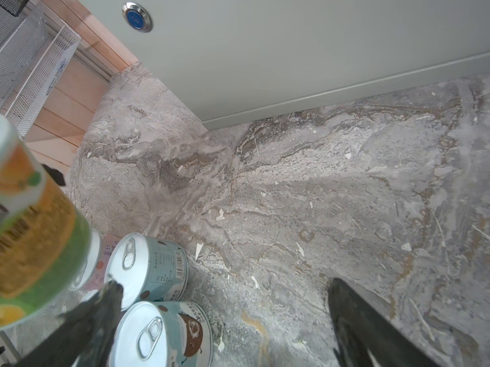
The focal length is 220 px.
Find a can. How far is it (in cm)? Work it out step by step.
Pixel: (146, 266)
Edges: (105, 276), (186, 260)
Size in pixels = √((186 - 105)² + (276 - 260)²) = 83 px
True size ≈ 9.3 cm
Depth = focal length × true size / size in pixels = 220 × 9.3 / 83 = 24.7 cm
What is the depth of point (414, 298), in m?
0.16
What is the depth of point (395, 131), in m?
0.20
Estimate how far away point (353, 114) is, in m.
0.23
